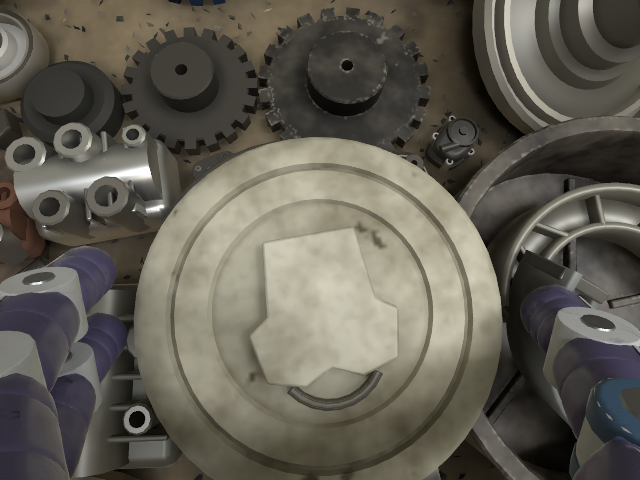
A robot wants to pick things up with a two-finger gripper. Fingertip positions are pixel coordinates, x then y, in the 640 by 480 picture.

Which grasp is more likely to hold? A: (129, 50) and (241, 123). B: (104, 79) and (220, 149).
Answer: A

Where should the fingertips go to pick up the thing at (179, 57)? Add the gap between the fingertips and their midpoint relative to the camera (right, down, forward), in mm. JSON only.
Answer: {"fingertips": [[138, 104], [235, 62]], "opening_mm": 53, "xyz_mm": [-67, -80, 200]}

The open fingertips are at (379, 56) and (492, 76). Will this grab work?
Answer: No

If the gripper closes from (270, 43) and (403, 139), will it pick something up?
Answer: Yes

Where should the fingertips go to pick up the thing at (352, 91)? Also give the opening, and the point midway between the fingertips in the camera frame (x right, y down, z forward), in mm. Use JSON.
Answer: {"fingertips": [[286, 69], [404, 90]], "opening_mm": 62, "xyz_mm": [13, -83, 204]}

